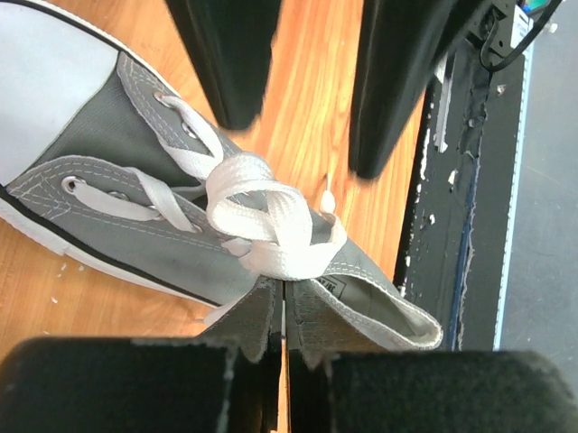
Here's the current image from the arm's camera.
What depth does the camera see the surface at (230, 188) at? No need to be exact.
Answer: 10 cm
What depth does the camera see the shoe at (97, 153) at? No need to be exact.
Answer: 15 cm
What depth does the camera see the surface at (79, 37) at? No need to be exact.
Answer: 15 cm
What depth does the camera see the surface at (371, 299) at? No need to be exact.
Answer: 20 cm
